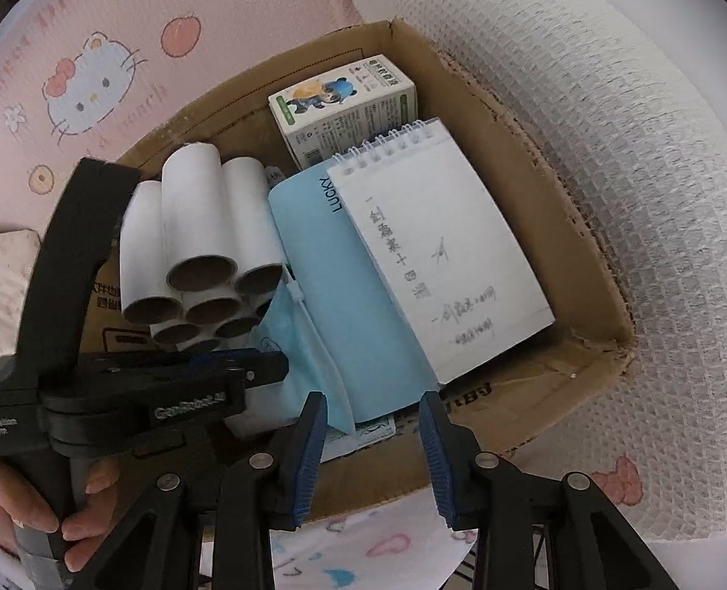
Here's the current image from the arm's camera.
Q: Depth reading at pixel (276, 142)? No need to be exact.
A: 0.21 m.
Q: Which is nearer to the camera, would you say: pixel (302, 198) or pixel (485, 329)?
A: Pixel (485, 329).
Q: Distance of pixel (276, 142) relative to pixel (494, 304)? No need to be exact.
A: 0.19 m.
